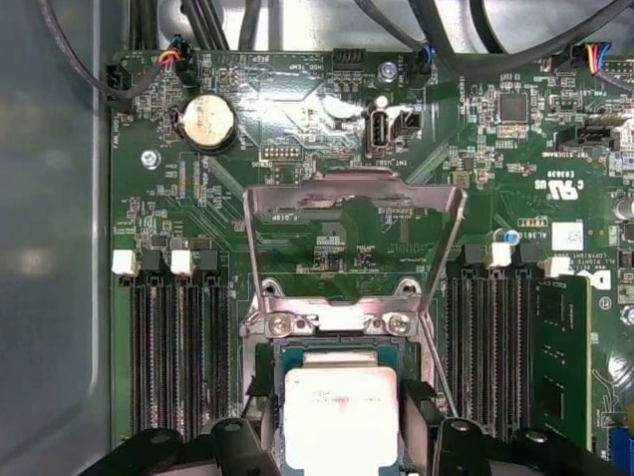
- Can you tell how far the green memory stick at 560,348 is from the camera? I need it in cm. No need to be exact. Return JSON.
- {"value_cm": 14}
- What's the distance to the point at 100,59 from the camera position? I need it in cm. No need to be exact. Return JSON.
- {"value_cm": 15}
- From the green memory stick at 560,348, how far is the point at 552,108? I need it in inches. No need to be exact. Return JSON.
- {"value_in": 4}
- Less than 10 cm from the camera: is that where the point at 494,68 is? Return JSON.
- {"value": false}
